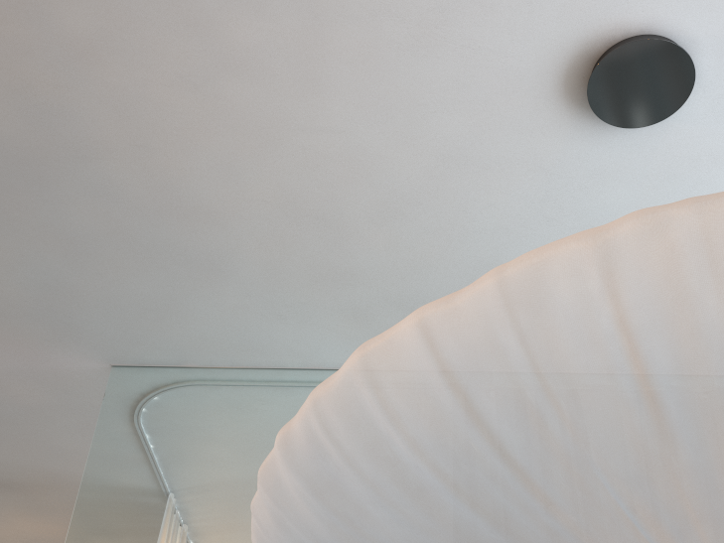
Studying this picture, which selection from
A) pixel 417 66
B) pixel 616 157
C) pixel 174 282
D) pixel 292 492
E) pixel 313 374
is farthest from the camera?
pixel 313 374

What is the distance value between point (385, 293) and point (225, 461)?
0.71m

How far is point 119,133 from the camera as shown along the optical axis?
2.21 m

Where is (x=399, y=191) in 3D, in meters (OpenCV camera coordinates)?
(0.10, -0.21, 2.30)

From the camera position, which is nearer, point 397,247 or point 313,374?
point 397,247

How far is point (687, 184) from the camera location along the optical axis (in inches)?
88.1

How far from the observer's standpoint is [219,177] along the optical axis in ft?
7.54

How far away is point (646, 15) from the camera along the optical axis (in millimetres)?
1901

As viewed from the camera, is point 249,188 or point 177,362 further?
point 177,362

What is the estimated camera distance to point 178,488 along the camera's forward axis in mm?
2609

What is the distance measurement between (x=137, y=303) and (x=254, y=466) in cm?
61

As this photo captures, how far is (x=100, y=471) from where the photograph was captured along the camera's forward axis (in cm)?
266

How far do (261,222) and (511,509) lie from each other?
164cm

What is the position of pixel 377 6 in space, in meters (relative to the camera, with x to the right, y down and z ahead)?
(0.04, -0.56, 1.92)

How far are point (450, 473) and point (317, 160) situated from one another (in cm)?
146

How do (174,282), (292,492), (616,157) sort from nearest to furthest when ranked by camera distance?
(292,492) < (616,157) < (174,282)

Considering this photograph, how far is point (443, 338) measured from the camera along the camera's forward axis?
0.83 meters

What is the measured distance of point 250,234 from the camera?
2448 millimetres

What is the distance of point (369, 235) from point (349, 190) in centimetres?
17

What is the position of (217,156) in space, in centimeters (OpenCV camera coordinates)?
(-36, -29, 225)

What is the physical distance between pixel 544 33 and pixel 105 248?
4.37 ft

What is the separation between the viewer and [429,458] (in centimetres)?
88

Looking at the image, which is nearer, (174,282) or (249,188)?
(249,188)
